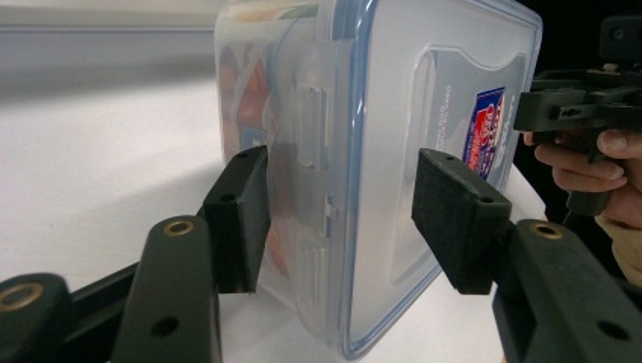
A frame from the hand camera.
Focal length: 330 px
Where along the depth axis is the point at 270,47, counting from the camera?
0.10 m.
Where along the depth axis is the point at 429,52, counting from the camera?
0.12 m.
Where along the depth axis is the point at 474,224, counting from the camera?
0.08 m.
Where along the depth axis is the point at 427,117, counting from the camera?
0.14 m.
